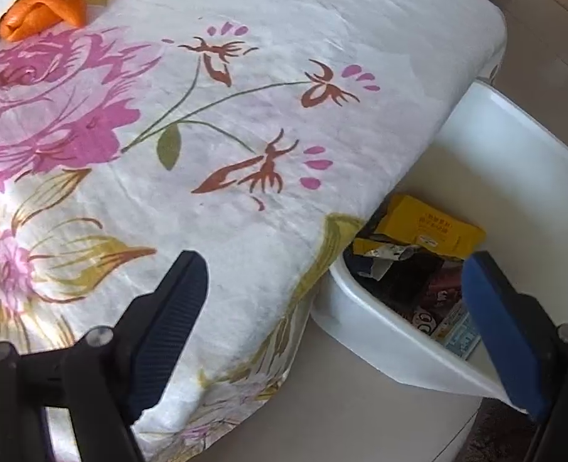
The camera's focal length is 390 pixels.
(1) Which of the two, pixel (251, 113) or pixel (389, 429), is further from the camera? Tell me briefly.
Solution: Pixel (389, 429), by depth.
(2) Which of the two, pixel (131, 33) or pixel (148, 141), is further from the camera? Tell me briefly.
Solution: Pixel (131, 33), by depth.
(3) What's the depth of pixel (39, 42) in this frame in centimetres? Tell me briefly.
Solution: Depth: 20.6 cm.
